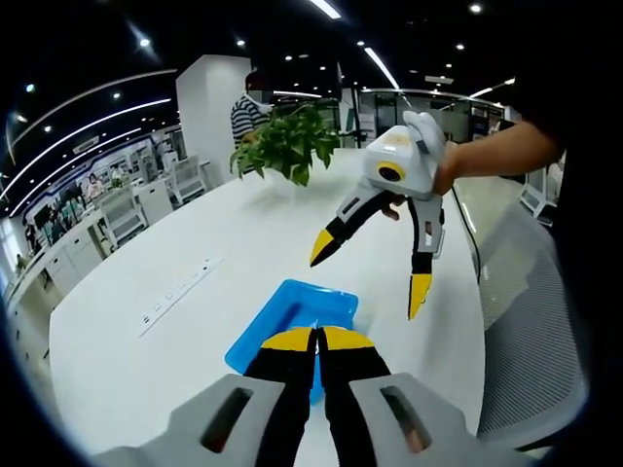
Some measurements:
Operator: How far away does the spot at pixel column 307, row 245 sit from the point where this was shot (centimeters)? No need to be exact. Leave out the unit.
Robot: 50
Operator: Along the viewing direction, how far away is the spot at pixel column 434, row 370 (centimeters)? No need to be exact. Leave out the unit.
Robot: 20
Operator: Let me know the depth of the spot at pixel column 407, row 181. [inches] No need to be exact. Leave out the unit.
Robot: 7
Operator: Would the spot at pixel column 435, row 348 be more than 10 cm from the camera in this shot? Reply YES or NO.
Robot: YES.
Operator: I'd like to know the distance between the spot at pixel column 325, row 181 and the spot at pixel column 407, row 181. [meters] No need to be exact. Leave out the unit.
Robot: 0.78
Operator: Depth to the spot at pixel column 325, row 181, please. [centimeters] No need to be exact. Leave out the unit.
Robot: 93
